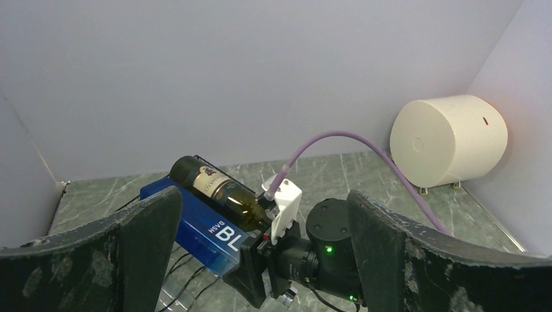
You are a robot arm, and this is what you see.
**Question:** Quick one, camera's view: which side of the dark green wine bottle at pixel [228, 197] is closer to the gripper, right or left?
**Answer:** right

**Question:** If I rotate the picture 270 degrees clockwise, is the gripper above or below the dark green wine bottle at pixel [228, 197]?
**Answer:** above

